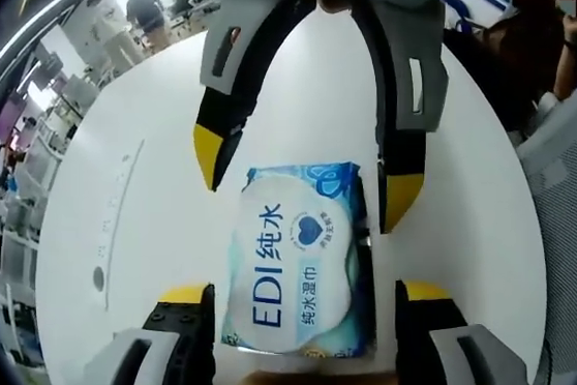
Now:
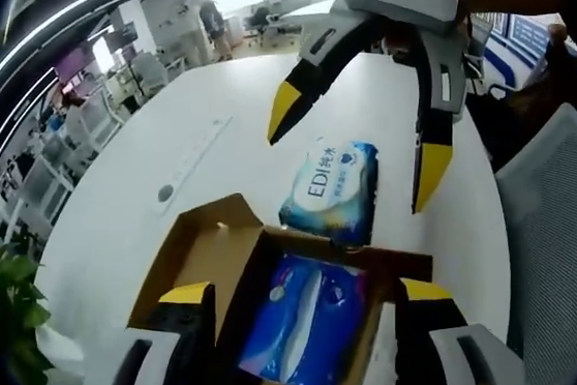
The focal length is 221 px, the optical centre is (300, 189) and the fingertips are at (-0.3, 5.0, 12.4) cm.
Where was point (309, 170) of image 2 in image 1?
[245, 269]
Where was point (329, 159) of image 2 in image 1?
[274, 239]
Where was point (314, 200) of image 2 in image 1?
[269, 334]
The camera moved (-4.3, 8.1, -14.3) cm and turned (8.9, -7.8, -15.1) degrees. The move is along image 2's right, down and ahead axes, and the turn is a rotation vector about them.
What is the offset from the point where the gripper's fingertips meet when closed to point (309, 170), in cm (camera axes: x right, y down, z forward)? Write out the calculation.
Match in image 1: (245, 269)
Lens distortion: small
Corrected for the turn = (245, 269) rotated by (-8.9, 7.8, 15.1) degrees = (249, 293)
Disparity in y = 293 - 170 = 123 px
Pixels from centre = 293 - 189 = 104 px
Depth = (focal length * move down - pixels from centre * move ahead) / disparity = (221 * 8.1 - 104 * (-14.3)) / 123 = (1790.1 - (-1487.2)) / 123 = 3277.3 / 123 = 26.6 cm
Right of the camera = (x - centre x) * depth / focal length = (309 - 300) * 26.6 / 221 = 1.1 cm
Down from the camera = (y - centre y) * depth / focal length = (170 - 189) * 26.6 / 221 = -2.3 cm
From the fingertips = (right, down, depth) - fingertips = (1.1, -2.3, 26.6) - (-0.3, 5.0, 12.4) = (1.4, -7.3, 14.2) cm
Between the fingers? no
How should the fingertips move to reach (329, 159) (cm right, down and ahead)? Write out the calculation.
Match in image 1: (274, 239)
Lens distortion: small
Corrected for the turn = (274, 239) rotated by (-8.9, 7.8, 15.1) degrees = (286, 271)
Disparity in y = 271 - 159 = 112 px
Pixels from centre = 271 - 189 = 82 px
Depth = (focal length * move down - pixels from centre * move ahead) / disparity = (221 * 8.1 - 82 * (-14.3)) / 112 = (1790.1 - (-1172.6)) / 112 = 2962.7 / 112 = 26.5 cm
Right of the camera = (x - centre x) * depth / focal length = (329 - 300) * 26.5 / 221 = 3.5 cm
Down from the camera = (y - centre y) * depth / focal length = (159 - 189) * 26.5 / 221 = -3.6 cm
From the fingertips = (right, down, depth) - fingertips = (3.5, -3.6, 26.5) - (-0.3, 5.0, 12.4) = (3.8, -8.6, 14.1) cm
Between the fingers? no
